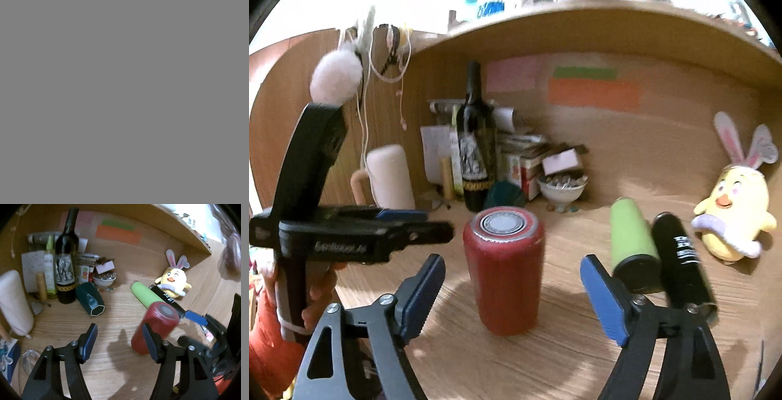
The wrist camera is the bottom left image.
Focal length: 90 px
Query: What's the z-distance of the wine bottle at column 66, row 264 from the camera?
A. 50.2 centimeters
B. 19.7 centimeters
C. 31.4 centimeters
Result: B. 19.7 centimeters
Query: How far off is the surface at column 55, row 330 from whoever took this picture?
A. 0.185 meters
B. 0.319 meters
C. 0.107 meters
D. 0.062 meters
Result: A. 0.185 meters
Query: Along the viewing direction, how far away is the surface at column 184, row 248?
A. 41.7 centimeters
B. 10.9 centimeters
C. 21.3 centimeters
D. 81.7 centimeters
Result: A. 41.7 centimeters
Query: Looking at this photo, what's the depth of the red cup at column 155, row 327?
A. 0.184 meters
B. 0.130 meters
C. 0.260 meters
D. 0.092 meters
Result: B. 0.130 meters
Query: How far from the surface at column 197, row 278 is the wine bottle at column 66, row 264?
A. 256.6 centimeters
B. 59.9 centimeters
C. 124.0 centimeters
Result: B. 59.9 centimeters
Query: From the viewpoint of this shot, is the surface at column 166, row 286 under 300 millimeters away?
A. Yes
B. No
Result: B. No
